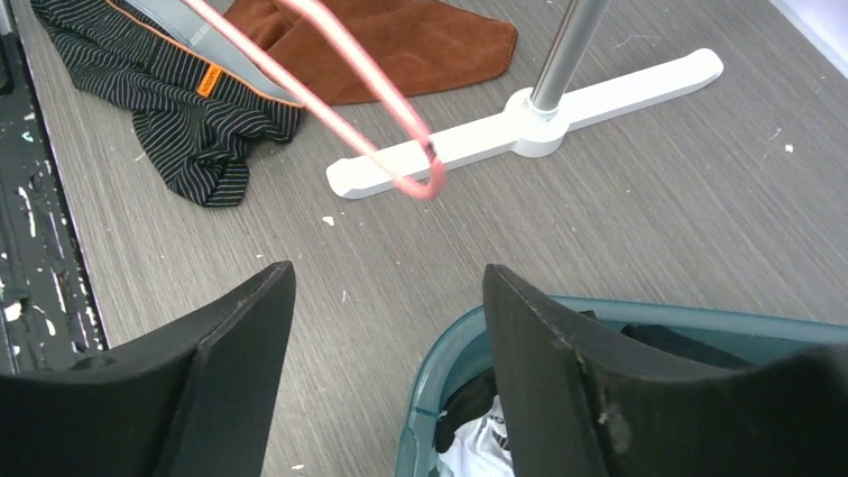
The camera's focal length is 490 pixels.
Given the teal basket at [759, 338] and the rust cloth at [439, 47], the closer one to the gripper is the teal basket.
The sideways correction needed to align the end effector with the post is 12.4 centimeters right.
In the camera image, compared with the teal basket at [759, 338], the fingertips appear higher.
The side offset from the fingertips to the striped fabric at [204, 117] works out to 15.0 centimeters left.
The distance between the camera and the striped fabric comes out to 38.9 centimeters.
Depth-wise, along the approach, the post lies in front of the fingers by 21.3 centimeters.
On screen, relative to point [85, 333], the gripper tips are higher.
